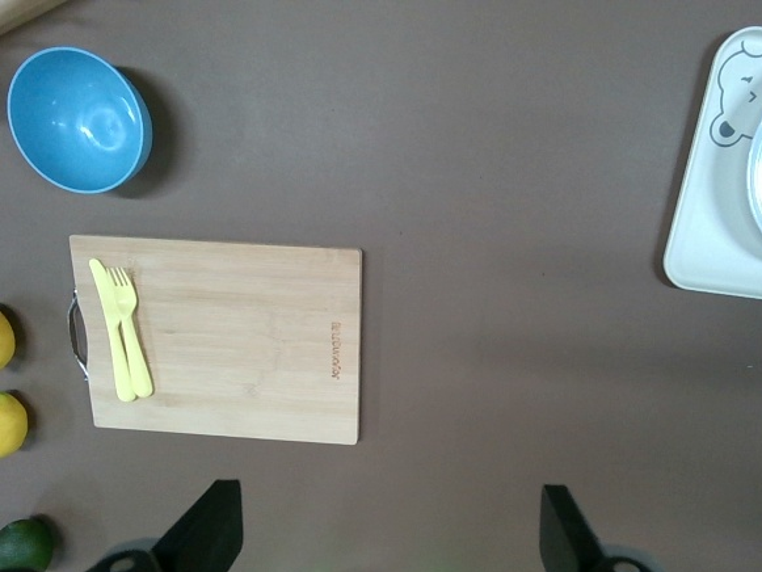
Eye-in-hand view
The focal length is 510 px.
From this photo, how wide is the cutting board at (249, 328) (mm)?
322 mm, roughly.
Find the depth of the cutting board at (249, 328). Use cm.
About 58.7 cm from the camera.
